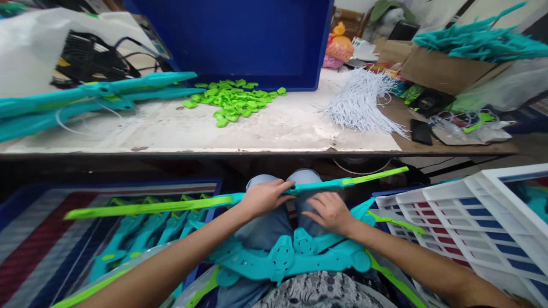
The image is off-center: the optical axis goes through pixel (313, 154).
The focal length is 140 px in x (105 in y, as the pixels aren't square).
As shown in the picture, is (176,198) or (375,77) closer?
(375,77)

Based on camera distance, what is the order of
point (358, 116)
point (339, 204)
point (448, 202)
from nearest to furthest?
1. point (339, 204)
2. point (448, 202)
3. point (358, 116)

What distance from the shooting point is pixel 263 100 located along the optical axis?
1.603 feet

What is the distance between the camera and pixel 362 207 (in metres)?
0.37

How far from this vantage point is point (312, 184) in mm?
376

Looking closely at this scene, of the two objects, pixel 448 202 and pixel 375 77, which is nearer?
pixel 448 202

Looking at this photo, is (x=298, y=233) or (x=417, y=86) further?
(x=417, y=86)

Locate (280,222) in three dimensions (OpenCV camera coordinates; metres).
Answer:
(-0.091, 0.247, 0.372)

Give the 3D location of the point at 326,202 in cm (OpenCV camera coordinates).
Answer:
(3.0, 14.6, 31.3)

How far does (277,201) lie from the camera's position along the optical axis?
29.6 cm

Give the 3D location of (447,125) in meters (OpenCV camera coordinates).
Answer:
(0.557, -0.158, 0.567)

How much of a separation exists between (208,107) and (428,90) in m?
0.84

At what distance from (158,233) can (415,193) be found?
1.17m

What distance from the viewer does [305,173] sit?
451 millimetres

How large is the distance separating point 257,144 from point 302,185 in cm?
19.7

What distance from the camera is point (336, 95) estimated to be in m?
0.59

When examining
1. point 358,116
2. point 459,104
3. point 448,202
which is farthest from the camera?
point 459,104

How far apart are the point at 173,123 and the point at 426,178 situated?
4.088ft

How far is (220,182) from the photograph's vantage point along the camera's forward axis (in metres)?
0.57

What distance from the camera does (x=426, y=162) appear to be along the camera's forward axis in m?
1.39

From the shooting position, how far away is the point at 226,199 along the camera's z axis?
31.2cm

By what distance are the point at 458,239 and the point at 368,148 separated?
367mm

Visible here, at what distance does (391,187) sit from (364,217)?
0.77 metres
